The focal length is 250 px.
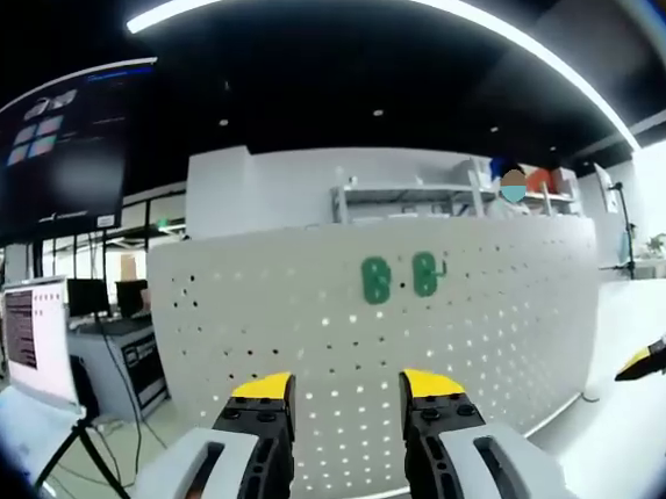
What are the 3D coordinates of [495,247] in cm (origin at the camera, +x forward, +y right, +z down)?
(24.4, 19.0, -0.4)

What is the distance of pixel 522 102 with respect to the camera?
1.85 m

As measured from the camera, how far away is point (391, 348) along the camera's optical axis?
0.741ft

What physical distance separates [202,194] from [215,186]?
17.6 cm

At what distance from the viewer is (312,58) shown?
5.236 ft

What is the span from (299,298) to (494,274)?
219 millimetres

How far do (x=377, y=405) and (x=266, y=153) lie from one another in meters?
3.01

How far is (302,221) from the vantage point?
2721 millimetres

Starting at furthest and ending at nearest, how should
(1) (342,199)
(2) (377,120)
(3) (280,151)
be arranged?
(3) (280,151) > (2) (377,120) > (1) (342,199)

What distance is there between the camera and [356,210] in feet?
9.00

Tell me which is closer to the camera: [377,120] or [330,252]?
[330,252]

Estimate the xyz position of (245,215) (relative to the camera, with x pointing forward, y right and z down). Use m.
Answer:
(2.546, -0.945, -0.374)

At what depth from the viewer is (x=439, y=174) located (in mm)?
2933

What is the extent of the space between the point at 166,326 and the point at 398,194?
2.52 meters

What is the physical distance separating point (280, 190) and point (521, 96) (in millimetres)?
3061

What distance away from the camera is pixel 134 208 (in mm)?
3015

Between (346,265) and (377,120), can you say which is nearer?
(346,265)

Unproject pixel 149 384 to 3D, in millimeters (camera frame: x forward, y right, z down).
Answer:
(1389, -1546, 1095)

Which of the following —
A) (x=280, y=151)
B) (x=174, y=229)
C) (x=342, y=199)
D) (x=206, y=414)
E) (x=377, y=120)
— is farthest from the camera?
(x=174, y=229)

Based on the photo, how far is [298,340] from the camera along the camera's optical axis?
0.22 m

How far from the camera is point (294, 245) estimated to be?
8.95 inches

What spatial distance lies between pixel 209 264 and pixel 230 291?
3.5 centimetres

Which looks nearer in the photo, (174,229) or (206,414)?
(206,414)
